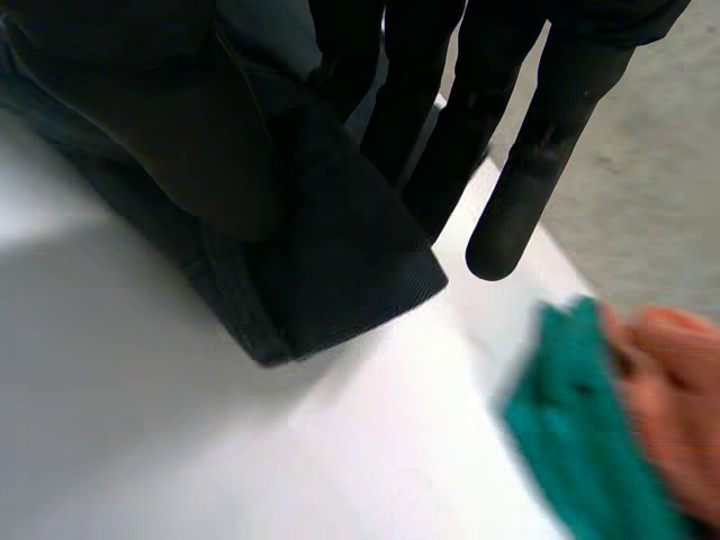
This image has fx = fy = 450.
Which one is closer up, the green cloth located at [585, 440] or the surface at [639, 102]?
The green cloth located at [585, 440].

Guess how far the surface at [696, 273] is from the lens. No need to be exact.
56 centimetres.

Checking: how far is the surface at [666, 420] from my camera right now? No need to be exact.
22 centimetres.

Find the depth of the surface at [684, 144]. No need to be exact.
52 centimetres.

Guess how far the surface at [230, 453] is from the lens. No need to be exact.
14 centimetres.

what depth is the surface at [687, 32] at
No need to be exact.
48 centimetres.

What's the camera's distance to the surface at [615, 204]? No need to be exact.
57 centimetres.

